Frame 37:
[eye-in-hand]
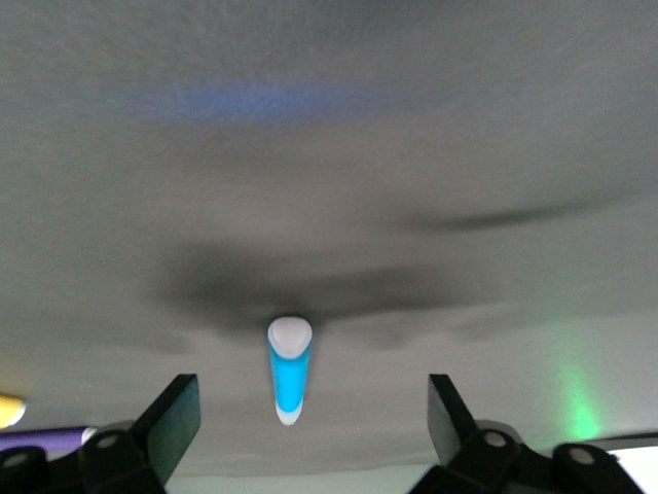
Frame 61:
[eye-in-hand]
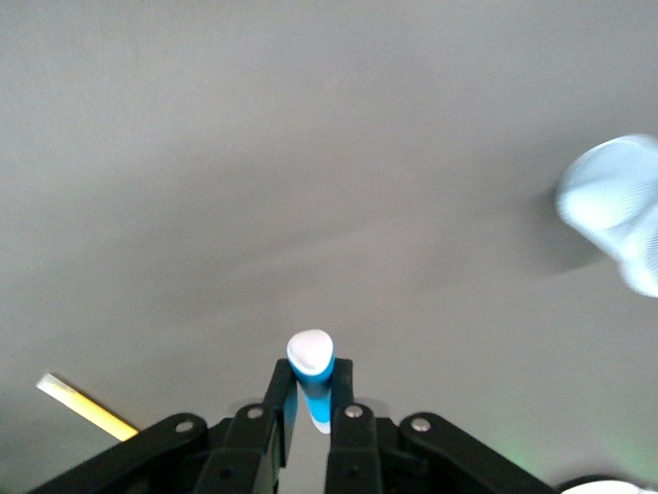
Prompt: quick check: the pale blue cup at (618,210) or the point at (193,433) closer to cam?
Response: The point at (193,433).

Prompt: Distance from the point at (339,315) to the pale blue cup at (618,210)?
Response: About 262 mm.

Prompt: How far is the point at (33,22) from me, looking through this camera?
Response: About 263 mm.

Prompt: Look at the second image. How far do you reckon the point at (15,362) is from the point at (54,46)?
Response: About 323 mm.

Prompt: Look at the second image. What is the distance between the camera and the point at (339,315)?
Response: About 392 mm.

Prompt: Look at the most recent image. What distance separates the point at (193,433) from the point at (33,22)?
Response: About 300 mm.

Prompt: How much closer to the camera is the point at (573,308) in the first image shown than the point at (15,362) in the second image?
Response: 267 mm.

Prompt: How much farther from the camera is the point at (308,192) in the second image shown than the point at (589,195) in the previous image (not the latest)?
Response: 239 mm.

